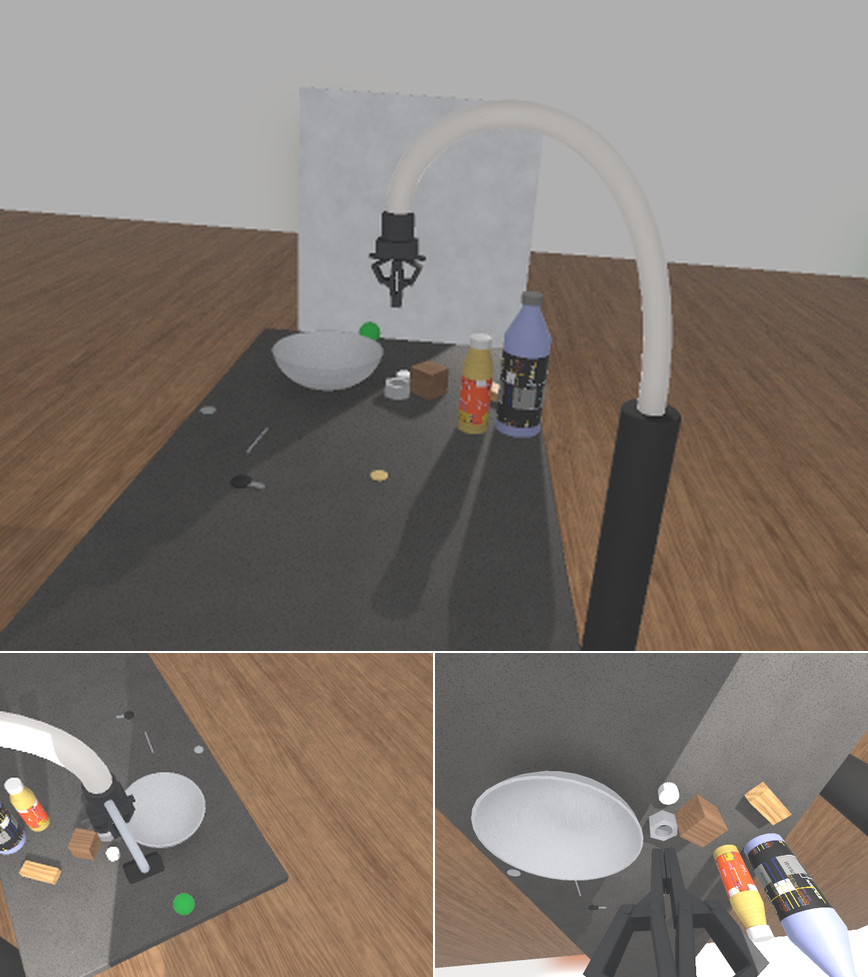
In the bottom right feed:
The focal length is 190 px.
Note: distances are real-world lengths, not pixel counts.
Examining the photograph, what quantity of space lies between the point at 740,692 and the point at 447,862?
2.21 metres

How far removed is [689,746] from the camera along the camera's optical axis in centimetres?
21.1

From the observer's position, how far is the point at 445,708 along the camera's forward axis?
6.68 inches

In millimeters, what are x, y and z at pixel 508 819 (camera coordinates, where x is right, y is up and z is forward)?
(-169, -5, 229)

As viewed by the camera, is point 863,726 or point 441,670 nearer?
point 441,670

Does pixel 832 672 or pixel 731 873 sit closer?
pixel 832 672

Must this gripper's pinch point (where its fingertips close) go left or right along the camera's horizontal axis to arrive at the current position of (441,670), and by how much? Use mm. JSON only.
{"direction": "left", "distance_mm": 173}

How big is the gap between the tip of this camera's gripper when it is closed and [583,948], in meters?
0.80

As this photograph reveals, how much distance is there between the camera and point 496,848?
0.740 feet

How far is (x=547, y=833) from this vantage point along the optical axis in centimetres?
27.2

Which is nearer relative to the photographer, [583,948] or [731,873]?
[731,873]

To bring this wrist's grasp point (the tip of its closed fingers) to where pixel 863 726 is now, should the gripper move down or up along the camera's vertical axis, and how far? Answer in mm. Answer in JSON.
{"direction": "up", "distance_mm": 128}

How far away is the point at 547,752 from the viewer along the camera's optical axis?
0.20 m

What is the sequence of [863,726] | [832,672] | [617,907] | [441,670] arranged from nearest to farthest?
[441,670] → [832,672] → [863,726] → [617,907]

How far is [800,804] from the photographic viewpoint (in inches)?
11.31

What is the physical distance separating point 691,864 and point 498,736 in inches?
13.55

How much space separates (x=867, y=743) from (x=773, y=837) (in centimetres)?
133.5

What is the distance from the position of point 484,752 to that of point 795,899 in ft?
1.33

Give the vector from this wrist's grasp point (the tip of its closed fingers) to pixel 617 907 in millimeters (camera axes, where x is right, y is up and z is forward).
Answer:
(-96, -207, 353)

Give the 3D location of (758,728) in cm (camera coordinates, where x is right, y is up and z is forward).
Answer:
(11.3, 9.1, 20.3)

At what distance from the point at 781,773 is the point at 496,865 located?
46.1cm

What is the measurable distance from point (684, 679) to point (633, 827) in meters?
0.16

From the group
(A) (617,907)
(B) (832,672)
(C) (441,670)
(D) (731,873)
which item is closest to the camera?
(C) (441,670)

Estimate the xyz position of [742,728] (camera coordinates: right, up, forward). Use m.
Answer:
(0.096, 0.090, 0.203)

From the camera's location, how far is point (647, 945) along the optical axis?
77.7 cm

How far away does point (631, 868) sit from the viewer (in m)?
0.37

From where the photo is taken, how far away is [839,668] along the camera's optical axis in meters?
0.17
